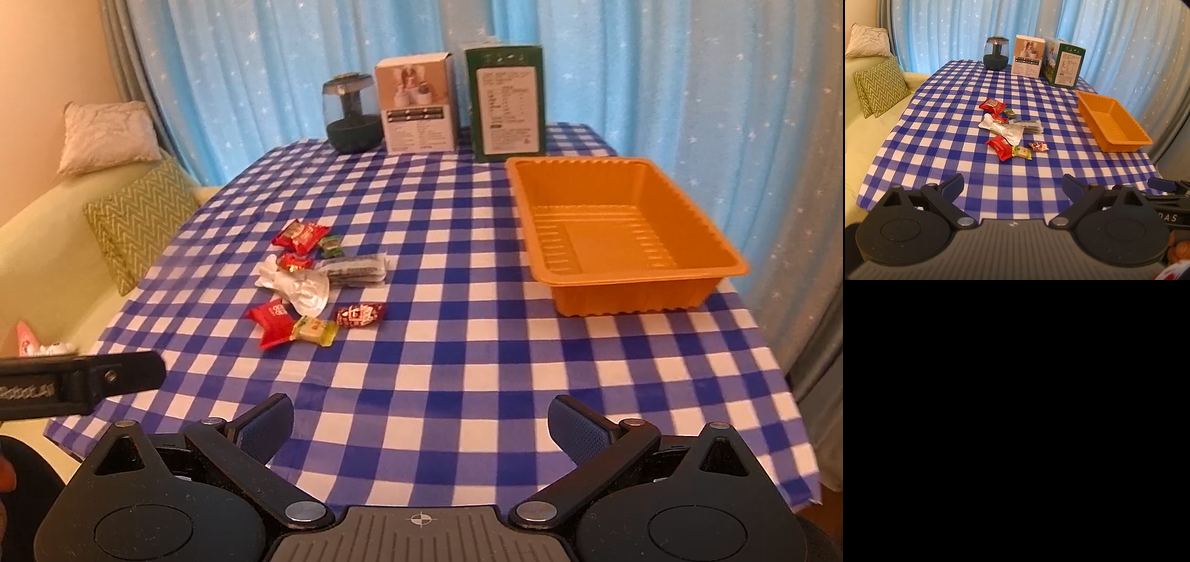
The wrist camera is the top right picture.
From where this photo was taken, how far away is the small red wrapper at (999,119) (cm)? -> 42.1
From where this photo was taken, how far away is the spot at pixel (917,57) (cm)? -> 107.2
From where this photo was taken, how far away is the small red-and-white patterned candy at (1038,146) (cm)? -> 37.2
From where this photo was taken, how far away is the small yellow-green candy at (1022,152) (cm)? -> 35.3
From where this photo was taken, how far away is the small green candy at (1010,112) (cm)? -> 46.0
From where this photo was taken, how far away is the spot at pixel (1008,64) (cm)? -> 83.5
